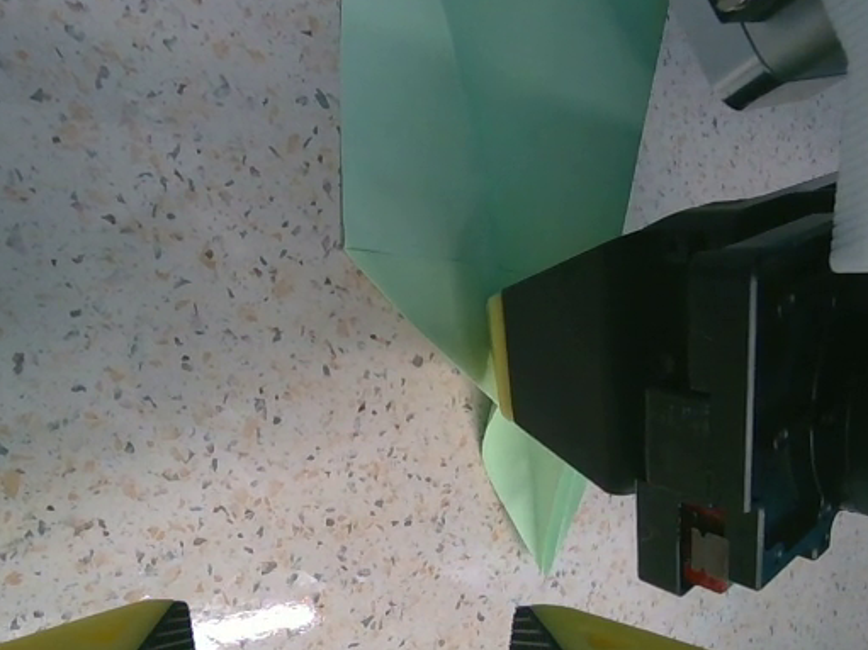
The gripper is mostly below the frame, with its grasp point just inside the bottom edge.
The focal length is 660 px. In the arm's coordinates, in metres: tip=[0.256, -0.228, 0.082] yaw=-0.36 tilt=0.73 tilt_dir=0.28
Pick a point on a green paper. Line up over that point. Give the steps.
Green paper: pixel (496, 99)
Where the gripper would land: (170, 521)
Offset right in the image: about 0.100 m
Offset up in the image: about 0.115 m
Image right, in the arm's axes = (cos(yaw), sin(yaw)) = (cos(-0.36), sin(-0.36)) = (0.936, -0.352)
Image up, in the arm's axes = (-sin(yaw), cos(yaw)) = (0.352, 0.936)
Move = offset right * image right + offset up * image up = 0.100 * (0.936, -0.352) + 0.115 * (0.352, 0.936) = (0.134, 0.072) m
Goal = tip + move = (0.256, -0.228) + (0.134, 0.072) = (0.390, -0.156) m
Length of the move = sqrt(0.134^2 + 0.072^2) = 0.152 m
Lined up already (within 0.02 m)? 0.152 >= 0.02, so no
